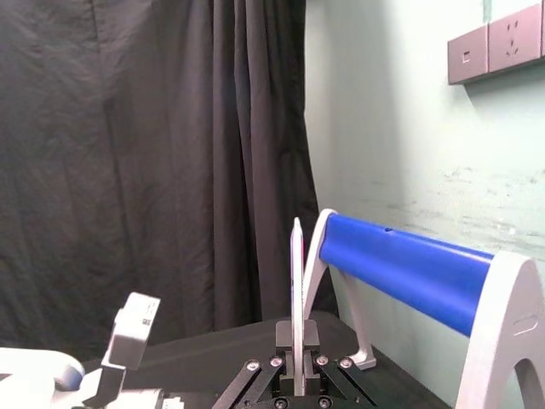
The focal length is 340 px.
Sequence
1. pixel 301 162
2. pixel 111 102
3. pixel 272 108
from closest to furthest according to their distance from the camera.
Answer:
1. pixel 272 108
2. pixel 301 162
3. pixel 111 102

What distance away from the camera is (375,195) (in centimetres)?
100.3

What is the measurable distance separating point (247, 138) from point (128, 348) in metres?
0.764

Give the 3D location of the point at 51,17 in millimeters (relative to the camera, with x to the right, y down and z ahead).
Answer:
(-704, -604, 1044)

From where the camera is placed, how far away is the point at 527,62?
1.756 feet

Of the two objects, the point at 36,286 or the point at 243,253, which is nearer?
the point at 243,253

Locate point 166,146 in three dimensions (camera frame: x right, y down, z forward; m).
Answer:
(-0.363, -0.209, 1.112)

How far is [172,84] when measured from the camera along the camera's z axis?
1.091 m

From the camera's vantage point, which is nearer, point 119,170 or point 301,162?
point 301,162

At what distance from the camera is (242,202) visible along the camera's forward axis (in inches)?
39.94

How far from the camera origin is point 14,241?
3.662 feet

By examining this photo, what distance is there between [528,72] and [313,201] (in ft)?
1.951

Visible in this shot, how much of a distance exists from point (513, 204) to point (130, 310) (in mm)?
658

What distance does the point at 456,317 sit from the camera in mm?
278

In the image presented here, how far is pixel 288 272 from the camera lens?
37.17 inches

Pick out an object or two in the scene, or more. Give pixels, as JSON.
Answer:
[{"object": "thermometer", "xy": [296, 289]}]

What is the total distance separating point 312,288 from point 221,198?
21.90 inches

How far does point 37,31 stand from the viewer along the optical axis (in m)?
1.046
